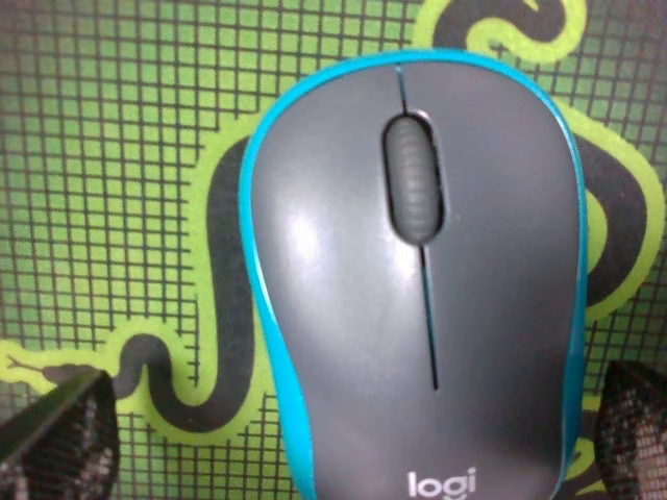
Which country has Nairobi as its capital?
Kenya
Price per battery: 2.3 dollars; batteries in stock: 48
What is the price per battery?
2.3 dollars
Any idea how far point (225, 51) is from the mouse at (418, 280) in inches?
2.3 inches
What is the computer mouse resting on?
It is on a green and black surface with a grid pattern.
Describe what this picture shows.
A dark grey computer mouse with a blue edge sits on a green and black patterned surface, with dark gripper tips at the lower corners.
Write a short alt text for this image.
Grey and blue computer mouse on a green mat with a snake-like design.
